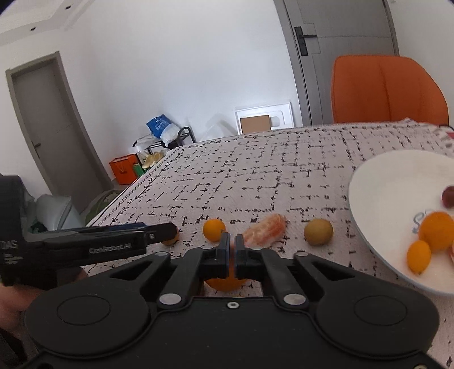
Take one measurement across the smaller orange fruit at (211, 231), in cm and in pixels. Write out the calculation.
Real size ≈ 2.5 cm
Opposite edges: (207, 239), (219, 220)
Size in the image = √((219 - 207)² + (239 - 220)²) = 22 px
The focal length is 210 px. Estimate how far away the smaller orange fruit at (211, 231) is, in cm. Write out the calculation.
Distance from the camera = focal length · real size / size in the image = 210 · 2.5 / 22 = 23.9 cm
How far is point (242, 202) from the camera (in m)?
0.271
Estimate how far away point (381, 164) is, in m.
0.205
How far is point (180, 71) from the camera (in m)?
1.613
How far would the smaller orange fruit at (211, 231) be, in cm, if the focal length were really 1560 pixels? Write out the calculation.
Distance from the camera = focal length · real size / size in the image = 1560 · 2.5 / 22 = 177.3 cm
